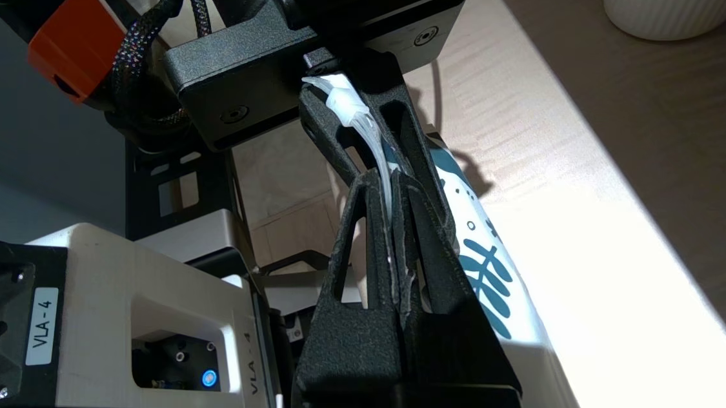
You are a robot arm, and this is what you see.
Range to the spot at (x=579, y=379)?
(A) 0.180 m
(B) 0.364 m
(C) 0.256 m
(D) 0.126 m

(C)

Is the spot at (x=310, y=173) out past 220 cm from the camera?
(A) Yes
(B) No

(B)

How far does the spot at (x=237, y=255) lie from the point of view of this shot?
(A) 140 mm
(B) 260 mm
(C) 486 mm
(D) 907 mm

(C)

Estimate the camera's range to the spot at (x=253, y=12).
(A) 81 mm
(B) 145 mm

(B)

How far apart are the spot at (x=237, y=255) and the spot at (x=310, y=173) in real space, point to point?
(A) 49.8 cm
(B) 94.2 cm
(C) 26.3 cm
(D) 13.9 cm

(B)

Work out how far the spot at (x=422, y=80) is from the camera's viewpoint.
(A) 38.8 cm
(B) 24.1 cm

(A)

